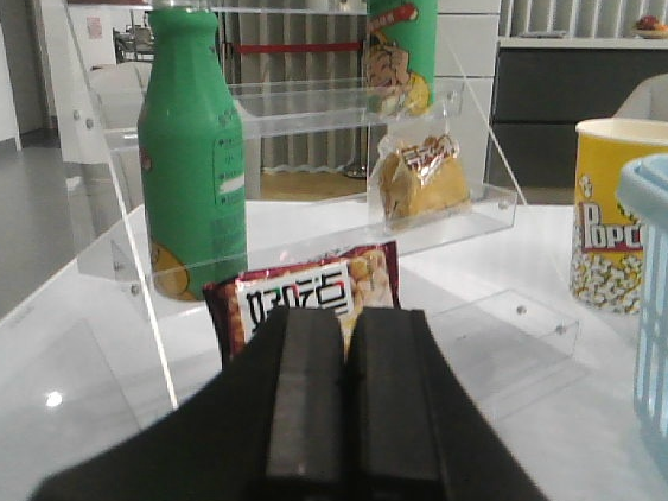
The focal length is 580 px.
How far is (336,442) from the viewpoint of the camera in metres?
0.08

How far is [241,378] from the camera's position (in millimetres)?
90

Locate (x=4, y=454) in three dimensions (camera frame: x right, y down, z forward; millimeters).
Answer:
(-221, 136, 407)

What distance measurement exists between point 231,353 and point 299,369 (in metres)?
0.28

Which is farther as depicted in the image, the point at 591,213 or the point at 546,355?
the point at 591,213

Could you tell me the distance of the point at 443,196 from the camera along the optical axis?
50.5 centimetres

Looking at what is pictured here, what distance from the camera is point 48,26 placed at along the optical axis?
0.47 m

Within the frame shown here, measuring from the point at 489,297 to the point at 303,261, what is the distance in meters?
0.30

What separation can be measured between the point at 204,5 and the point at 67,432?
30.8 centimetres

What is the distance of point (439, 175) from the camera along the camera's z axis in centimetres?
49.6

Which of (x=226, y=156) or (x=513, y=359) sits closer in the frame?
(x=226, y=156)

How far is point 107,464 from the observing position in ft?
0.22

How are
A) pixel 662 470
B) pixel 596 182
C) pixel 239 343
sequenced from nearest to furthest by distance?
pixel 239 343 → pixel 662 470 → pixel 596 182

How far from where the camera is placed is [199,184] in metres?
0.37

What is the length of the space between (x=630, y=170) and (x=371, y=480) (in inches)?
14.39

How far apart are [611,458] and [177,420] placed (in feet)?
1.32

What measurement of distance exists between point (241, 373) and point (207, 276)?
0.977 ft

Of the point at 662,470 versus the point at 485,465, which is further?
the point at 662,470

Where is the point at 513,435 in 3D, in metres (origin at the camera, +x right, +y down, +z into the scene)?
(0.128, 0.131, 0.424)

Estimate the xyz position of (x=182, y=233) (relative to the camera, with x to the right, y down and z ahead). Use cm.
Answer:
(-9.7, -1.1, 37.5)

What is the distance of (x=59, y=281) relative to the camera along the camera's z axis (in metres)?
0.66

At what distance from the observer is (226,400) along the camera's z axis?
0.274ft

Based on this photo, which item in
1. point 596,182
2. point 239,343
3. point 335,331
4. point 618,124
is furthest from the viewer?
point 618,124
